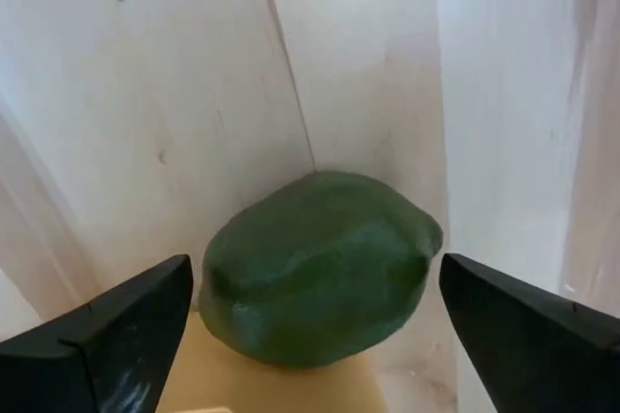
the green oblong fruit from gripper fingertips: 1.3 cm
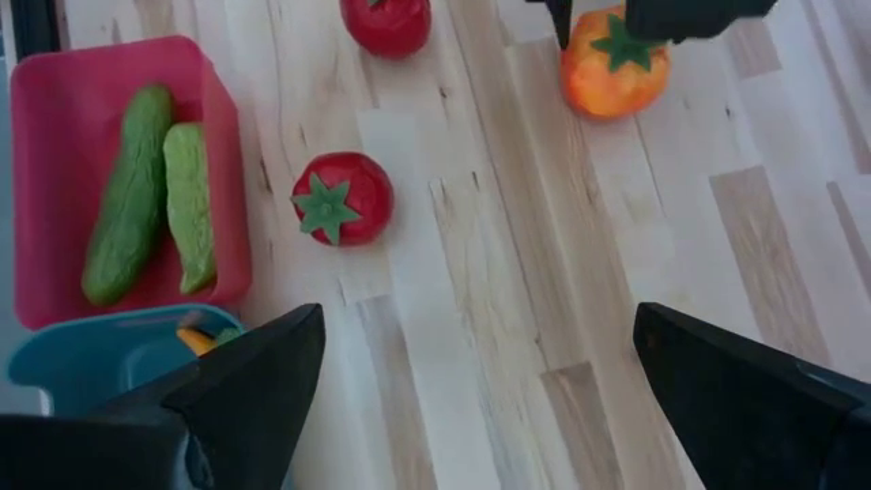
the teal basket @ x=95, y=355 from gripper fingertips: 30.8 cm
